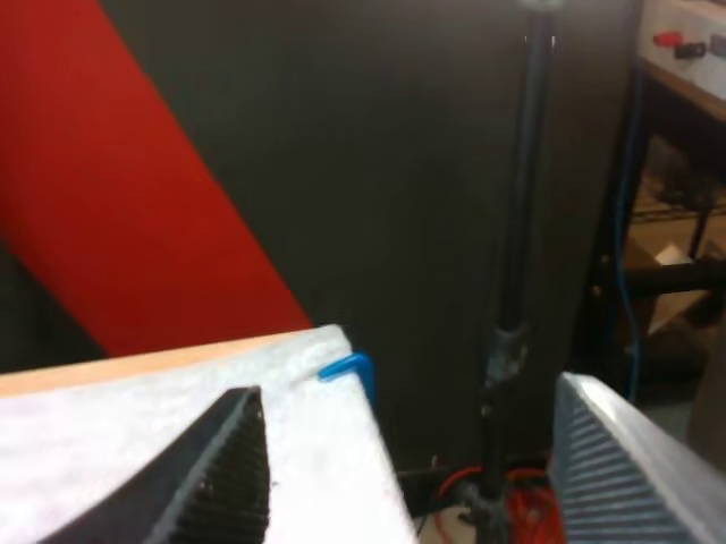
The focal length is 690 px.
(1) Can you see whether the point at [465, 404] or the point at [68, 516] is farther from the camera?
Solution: the point at [465, 404]
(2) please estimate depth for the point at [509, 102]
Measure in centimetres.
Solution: 93 centimetres
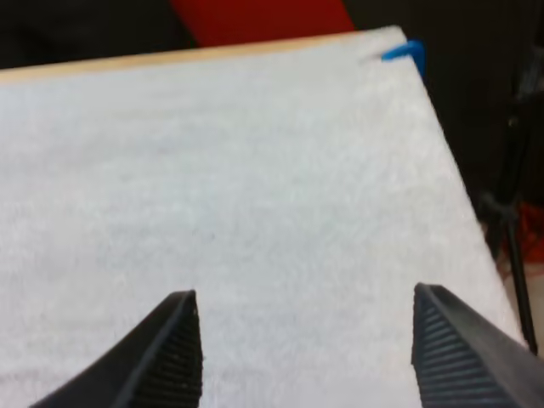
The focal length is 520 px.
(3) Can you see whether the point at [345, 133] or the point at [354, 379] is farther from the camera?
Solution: the point at [345, 133]
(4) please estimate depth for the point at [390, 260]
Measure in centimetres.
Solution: 42 centimetres
